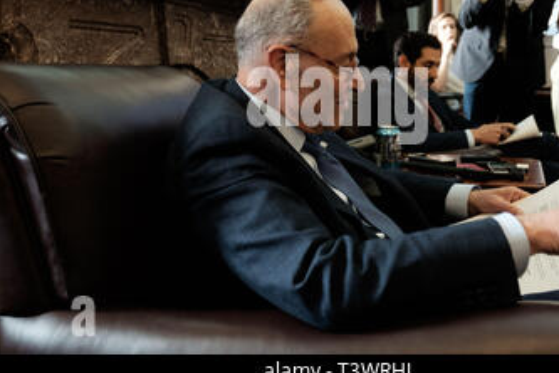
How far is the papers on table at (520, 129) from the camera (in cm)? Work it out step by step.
Opposite edges: (500, 143), (537, 125)
Real size ≈ 14.9 cm
Apparent size = √((537 - 500)² + (143 - 125)²) = 41 px
Focal length ≈ 610 px
Depth = focal length · real size / apparent size = 610 · 14.9 / 41 = 221.7 cm
